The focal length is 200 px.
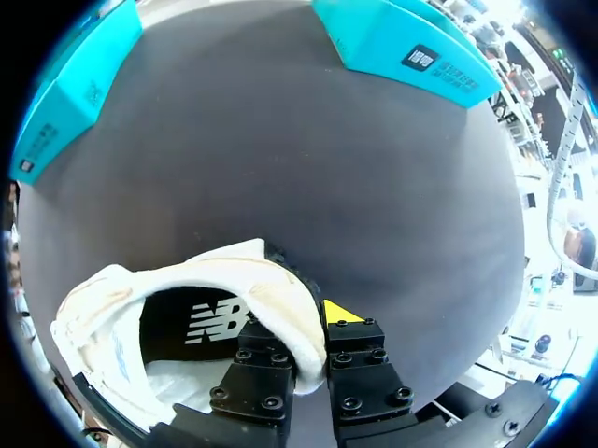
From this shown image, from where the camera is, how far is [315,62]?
0.210m

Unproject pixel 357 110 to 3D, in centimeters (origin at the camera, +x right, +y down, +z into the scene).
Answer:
(5.9, -15.6, 22.0)

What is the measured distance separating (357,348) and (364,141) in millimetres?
221

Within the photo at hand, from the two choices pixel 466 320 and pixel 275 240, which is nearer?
pixel 275 240

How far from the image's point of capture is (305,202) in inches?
7.75

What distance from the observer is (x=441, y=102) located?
0.905 feet

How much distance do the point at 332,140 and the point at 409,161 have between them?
11.5cm

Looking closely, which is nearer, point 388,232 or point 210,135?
point 210,135

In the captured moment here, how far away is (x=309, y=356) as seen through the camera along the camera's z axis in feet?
0.227

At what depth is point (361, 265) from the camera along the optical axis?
0.685 feet

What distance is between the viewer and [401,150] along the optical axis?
0.233 m

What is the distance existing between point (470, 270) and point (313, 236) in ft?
0.980

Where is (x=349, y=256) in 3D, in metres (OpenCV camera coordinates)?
(0.040, 0.028, 0.206)

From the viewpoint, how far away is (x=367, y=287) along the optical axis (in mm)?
210

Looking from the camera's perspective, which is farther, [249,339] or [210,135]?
[210,135]

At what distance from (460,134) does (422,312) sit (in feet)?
1.137

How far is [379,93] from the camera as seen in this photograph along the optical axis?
233mm
